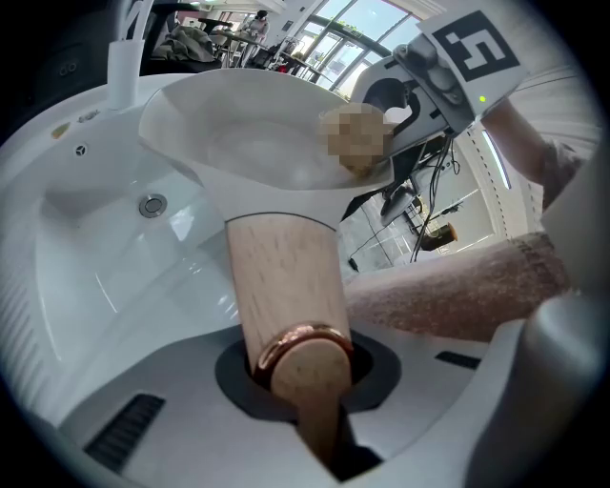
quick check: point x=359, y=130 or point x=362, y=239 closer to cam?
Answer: point x=359, y=130
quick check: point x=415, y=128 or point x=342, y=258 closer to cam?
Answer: point x=415, y=128
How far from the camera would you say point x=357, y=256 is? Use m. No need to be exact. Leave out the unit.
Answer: 1.6
